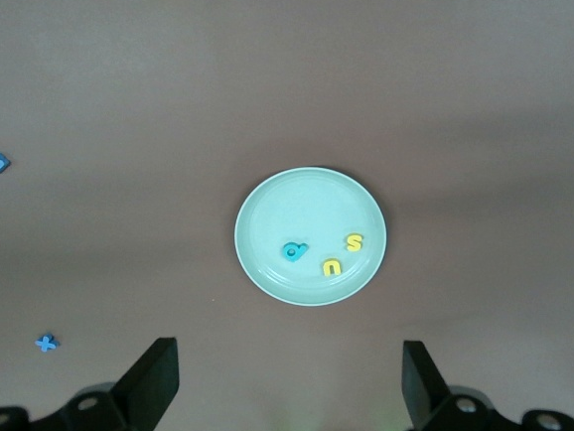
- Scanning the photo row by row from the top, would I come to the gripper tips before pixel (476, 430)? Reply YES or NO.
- YES
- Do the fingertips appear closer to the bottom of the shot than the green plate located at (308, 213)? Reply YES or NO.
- YES
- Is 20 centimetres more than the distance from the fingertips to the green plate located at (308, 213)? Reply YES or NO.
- NO
